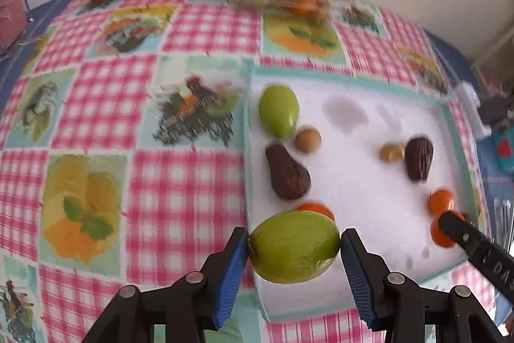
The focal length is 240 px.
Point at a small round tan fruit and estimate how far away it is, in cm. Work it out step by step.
Pixel: (308, 140)
Edges: (295, 140), (321, 140)
Size in pixels = 321 - 295 = 26 px
Physical size ≈ 2.5 cm
Distance from the camera = focal length × physical size / size in pixels = 240 × 2.5 / 26 = 23.1 cm
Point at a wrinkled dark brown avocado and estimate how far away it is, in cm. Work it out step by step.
Pixel: (291, 180)
Edges: (271, 185), (296, 160)
Size in pixels = √((296 - 271)² + (185 - 160)²) = 35 px
Physical size ≈ 2.8 cm
Distance from the camera = focal length × physical size / size in pixels = 240 × 2.8 / 35 = 19.2 cm
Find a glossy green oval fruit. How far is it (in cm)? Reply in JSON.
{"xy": [293, 246], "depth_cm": 10.2}
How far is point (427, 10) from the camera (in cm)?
39.1
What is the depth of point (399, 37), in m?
0.375
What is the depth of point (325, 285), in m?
0.194
